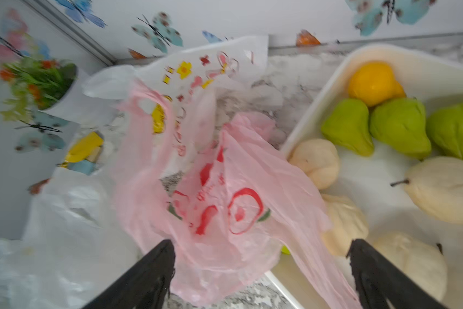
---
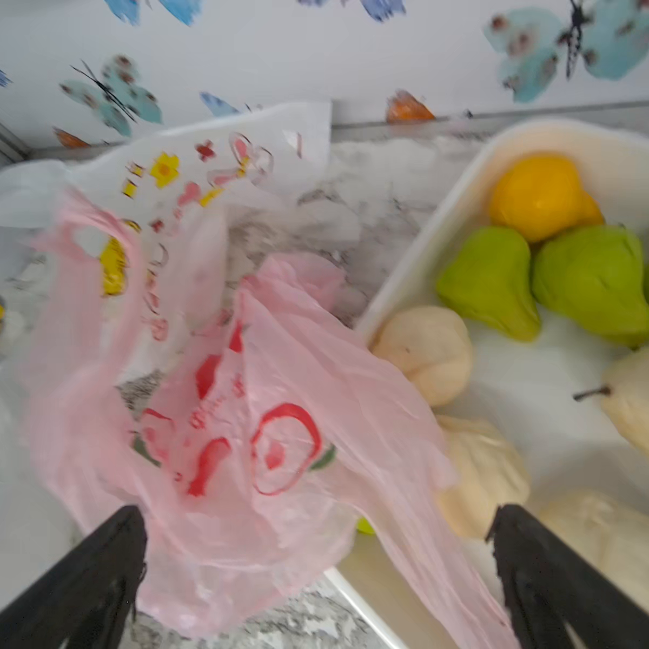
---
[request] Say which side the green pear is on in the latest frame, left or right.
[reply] right
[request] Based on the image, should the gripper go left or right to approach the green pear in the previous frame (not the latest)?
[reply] right
